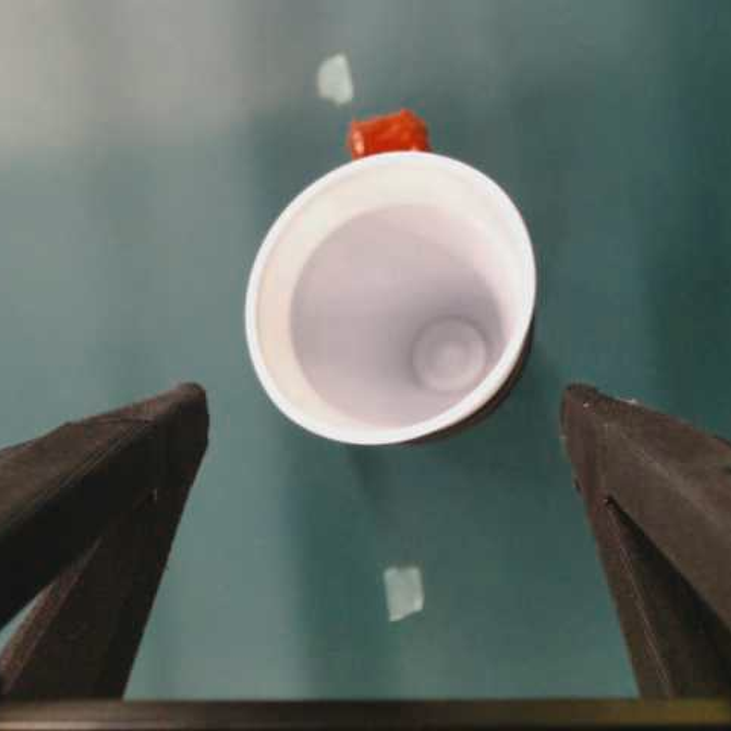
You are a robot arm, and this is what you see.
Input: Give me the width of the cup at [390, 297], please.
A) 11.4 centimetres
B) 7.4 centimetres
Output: B
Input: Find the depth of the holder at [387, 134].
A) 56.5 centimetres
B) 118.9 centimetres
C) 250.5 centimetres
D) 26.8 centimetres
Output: D
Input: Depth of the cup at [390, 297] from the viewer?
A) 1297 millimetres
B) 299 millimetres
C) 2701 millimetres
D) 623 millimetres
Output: B
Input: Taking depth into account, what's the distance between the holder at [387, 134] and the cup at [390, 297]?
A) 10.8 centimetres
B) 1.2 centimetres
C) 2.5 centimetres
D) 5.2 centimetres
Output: D
